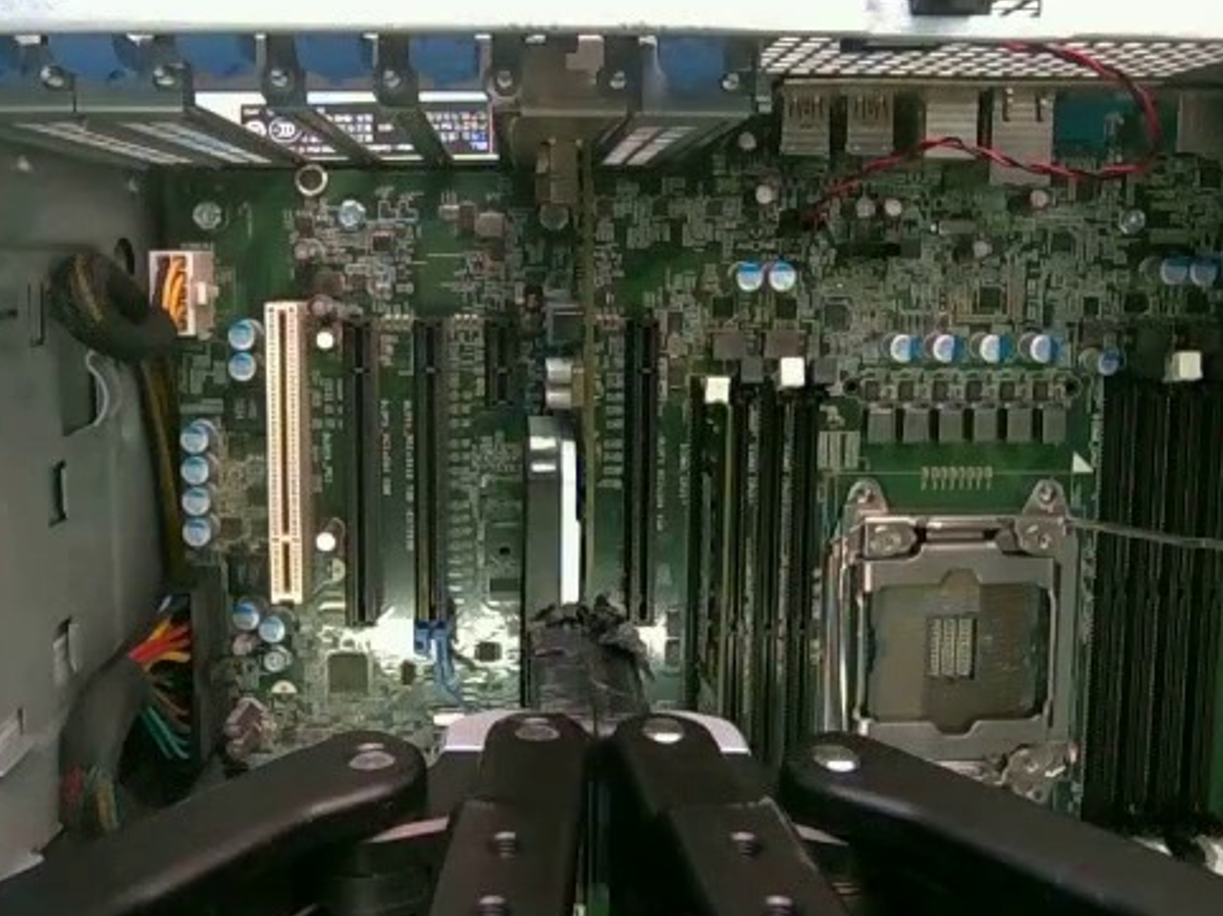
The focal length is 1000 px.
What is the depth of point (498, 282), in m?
0.29
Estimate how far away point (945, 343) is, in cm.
28.7
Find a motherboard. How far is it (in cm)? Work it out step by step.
Pixel: (742, 412)
Edge pixels: (182, 435), (1125, 452)
Span in the image = sqrt((1125 - 182)^2 + (452 - 435)^2) = 943 px
Physical span ≈ 27.7 cm
Distance = focal length * physical span / span in the image = 1000 * 27.7 / 943 = 29.4 cm
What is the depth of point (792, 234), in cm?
29.0
